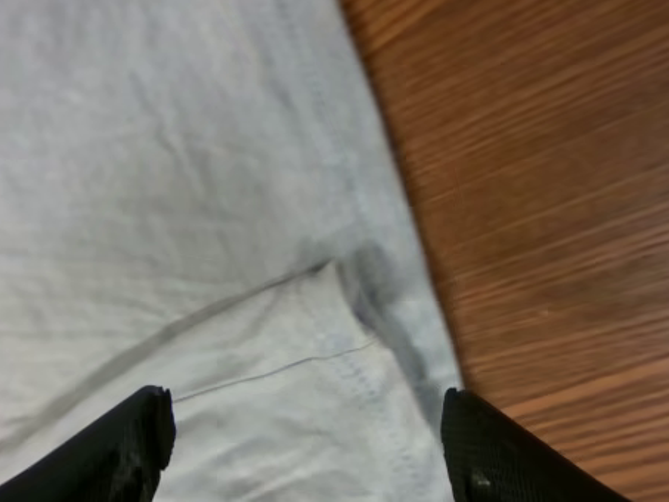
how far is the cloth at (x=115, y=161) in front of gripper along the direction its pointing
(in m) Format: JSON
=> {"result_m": 0.095}
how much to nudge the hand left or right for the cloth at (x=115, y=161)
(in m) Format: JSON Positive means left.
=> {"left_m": 0.069}
